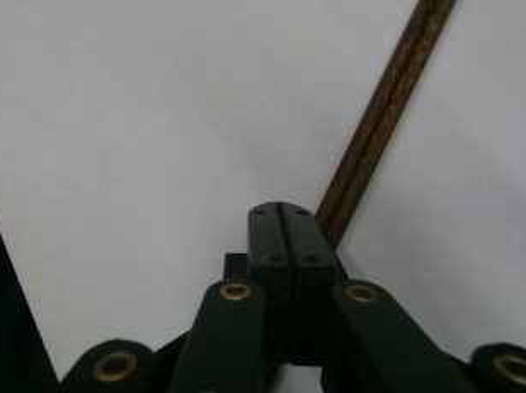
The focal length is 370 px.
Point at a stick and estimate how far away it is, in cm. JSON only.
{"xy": [380, 109], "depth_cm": 12.9}
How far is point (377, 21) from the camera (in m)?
0.143
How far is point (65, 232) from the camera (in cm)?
12.2
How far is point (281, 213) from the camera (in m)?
0.093
